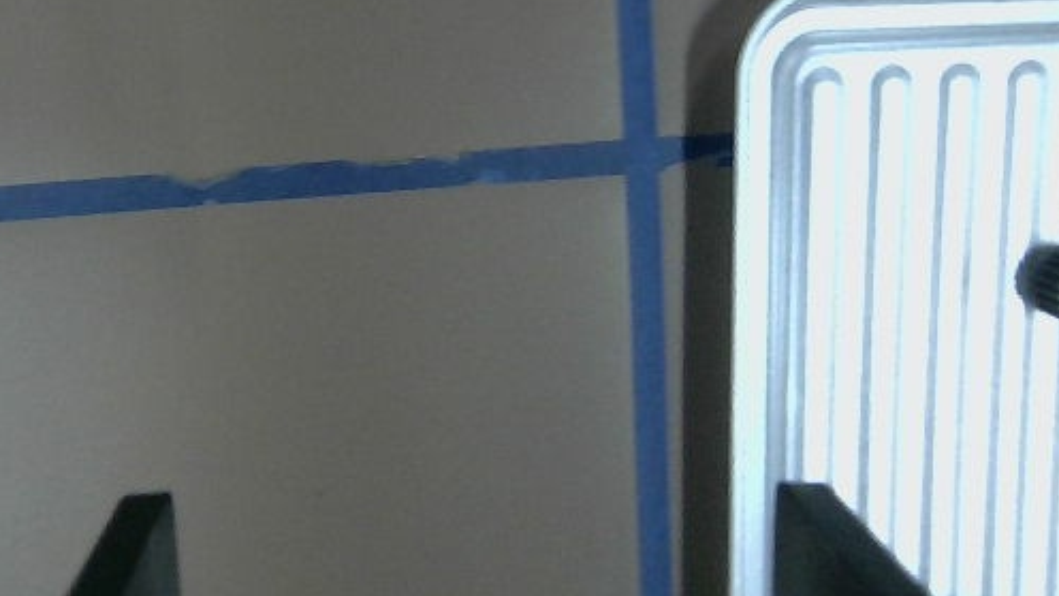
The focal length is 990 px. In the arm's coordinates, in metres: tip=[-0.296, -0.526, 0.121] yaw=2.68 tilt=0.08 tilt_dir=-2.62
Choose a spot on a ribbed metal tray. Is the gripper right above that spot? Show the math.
Ribbed metal tray: pixel (906, 99)
Going straight down, the gripper lands at: (419, 333)
Error right in the picture: about 0.141 m
Error up in the picture: about 0.064 m
Picture right, in the arm's axes = (cos(yaw), sin(yaw)) = (cos(2.68), sin(2.68)) = (-0.895, 0.445)
Picture up, in the arm's axes = (-sin(yaw), cos(yaw)) = (-0.445, -0.895)
Move = error right * picture right + error up * picture up = 0.141 * (-0.895, 0.445) + 0.064 * (-0.445, -0.895) = (-0.155, 0.005) m
Goal = tip + move = (-0.296, -0.526) + (-0.155, 0.005) = (-0.451, -0.521) m
Length of the move = sqrt((-0.155)^2 + 0.005^2) = 0.155 m
Lined up (within 0.02 m)? 0.155 >= 0.02, so no
